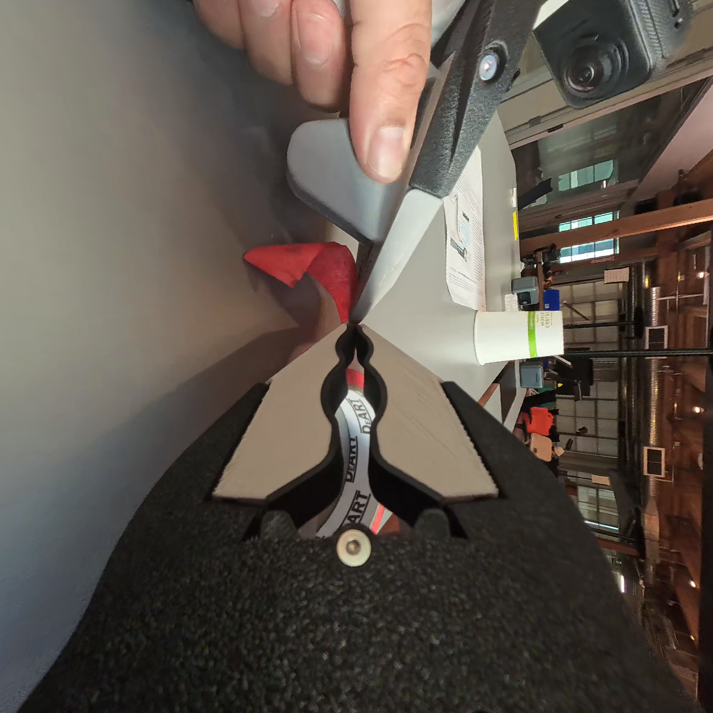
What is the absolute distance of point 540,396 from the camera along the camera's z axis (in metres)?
3.390

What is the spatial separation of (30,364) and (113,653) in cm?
7.1

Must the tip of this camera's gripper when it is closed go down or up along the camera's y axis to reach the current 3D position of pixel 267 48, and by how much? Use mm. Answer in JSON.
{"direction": "up", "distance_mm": 97}

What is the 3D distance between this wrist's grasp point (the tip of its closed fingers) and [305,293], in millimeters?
33

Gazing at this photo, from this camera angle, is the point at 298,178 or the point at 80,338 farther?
the point at 298,178

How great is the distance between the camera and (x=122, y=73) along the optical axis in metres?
0.093

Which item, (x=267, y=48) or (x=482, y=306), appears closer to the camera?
(x=267, y=48)

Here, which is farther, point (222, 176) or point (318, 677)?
point (222, 176)

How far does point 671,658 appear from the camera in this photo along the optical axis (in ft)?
15.510

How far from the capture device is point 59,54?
8.1 centimetres

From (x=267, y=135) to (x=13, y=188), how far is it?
99 millimetres

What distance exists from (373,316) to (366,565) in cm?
17.4

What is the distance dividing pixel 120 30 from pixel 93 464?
131mm

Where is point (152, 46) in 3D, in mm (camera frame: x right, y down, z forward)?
(-68, -103, 100)

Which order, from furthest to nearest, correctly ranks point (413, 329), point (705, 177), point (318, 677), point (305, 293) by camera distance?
point (705, 177), point (413, 329), point (305, 293), point (318, 677)

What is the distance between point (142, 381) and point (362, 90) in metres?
0.117

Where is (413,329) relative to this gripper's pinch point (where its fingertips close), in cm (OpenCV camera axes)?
(5.1, -1.0, 11.5)

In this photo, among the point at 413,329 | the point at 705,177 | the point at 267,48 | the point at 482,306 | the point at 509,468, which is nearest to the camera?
the point at 509,468

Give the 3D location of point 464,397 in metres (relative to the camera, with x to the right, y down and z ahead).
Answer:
(0.033, 0.013, 0.091)

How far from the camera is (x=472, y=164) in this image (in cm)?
46.5

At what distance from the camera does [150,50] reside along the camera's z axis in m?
0.099

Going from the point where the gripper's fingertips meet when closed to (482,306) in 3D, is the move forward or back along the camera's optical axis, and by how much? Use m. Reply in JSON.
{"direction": "forward", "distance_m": 0.358}

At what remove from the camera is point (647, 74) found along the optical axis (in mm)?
128

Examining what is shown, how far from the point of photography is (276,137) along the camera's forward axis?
0.143 meters

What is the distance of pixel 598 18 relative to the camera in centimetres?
12.2

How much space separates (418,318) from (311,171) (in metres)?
0.185

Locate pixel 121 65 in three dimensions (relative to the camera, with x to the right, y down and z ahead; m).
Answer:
(-0.073, -0.090, 0.093)
